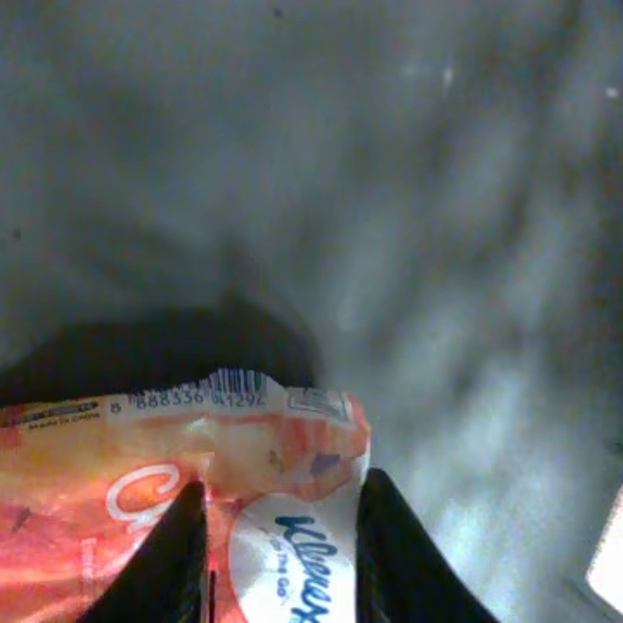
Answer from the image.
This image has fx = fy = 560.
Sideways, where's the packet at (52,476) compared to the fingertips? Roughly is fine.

3 cm left

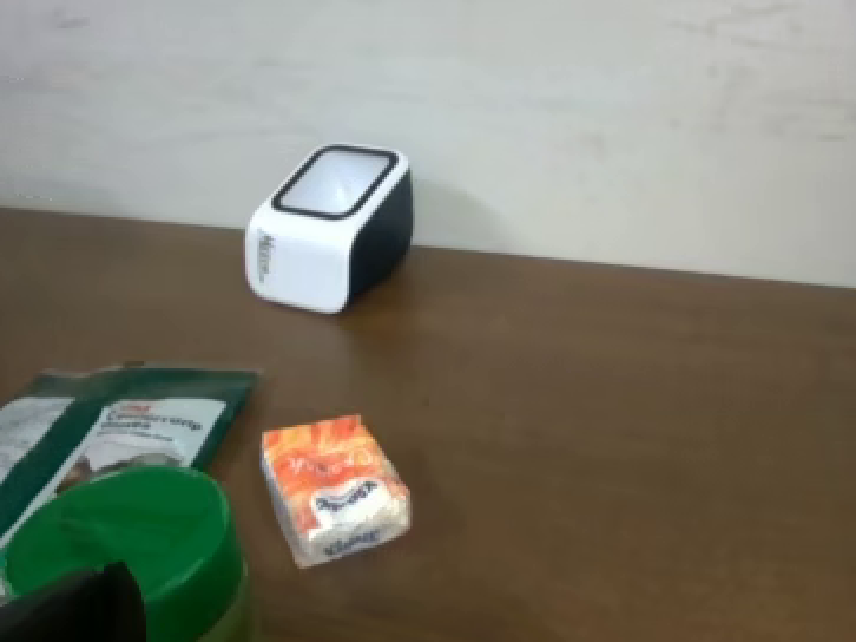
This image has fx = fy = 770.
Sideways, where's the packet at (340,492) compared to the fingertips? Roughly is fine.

7 cm left

